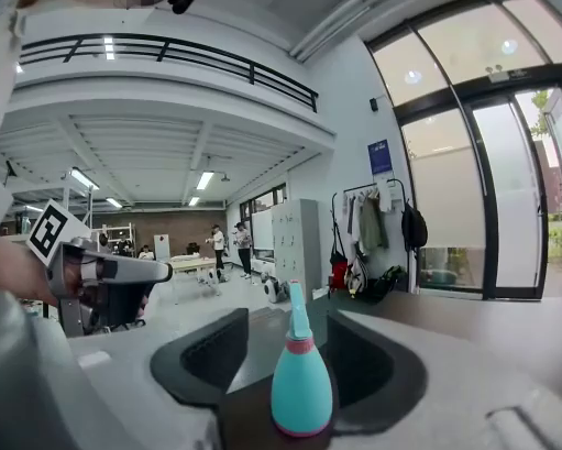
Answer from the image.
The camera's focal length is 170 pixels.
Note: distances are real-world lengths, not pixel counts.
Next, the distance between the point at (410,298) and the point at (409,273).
approximately 150.8 centimeters
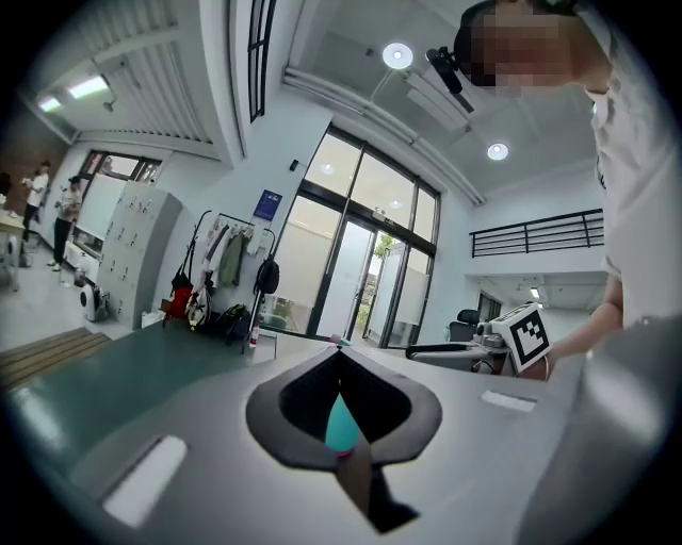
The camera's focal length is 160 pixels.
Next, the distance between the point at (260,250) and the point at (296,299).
approximately 98.3 centimeters
